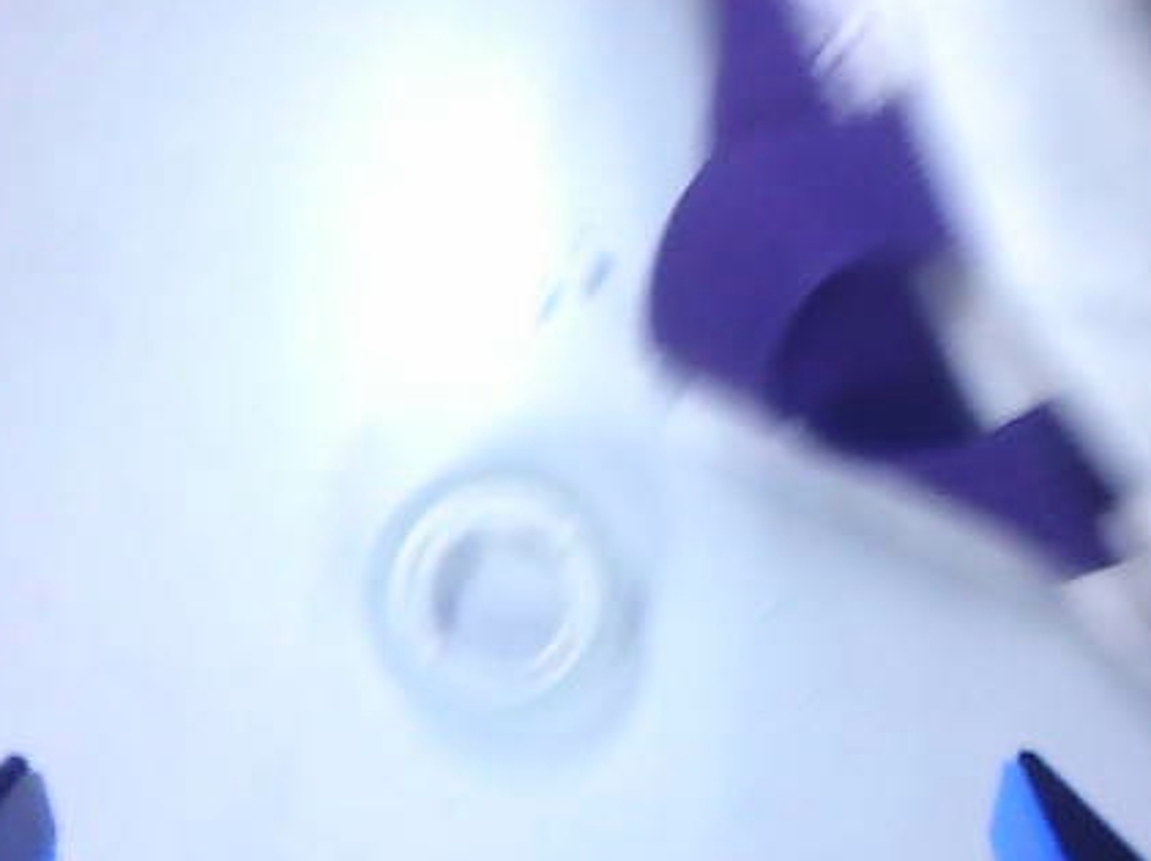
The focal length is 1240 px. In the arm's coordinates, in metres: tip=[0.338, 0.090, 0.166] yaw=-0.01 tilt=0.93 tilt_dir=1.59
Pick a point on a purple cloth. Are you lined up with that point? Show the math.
Purple cloth: pixel (802, 225)
Spot straight below the gripper: (615, 779)
Error right in the image: about 0.030 m
Error up in the image: about 0.082 m
Image right, in the arm's axes = (cos(yaw), sin(yaw)) = (cos(-0.01), sin(-0.01)) = (1.000, -0.010)
Image up, in the arm's axes = (-sin(yaw), cos(yaw)) = (0.010, 1.000)
Move = error right * image right + error up * image up = 0.030 * (1.000, -0.010) + 0.082 * (0.010, 1.000) = (0.031, 0.082) m
New position = tip + move = (0.338, 0.090) + (0.031, 0.082) = (0.369, 0.172) m
Length of the move = sqrt(0.031^2 + 0.082^2) = 0.088 m
Lined up (within 0.02 m)? 0.088 >= 0.02, so no
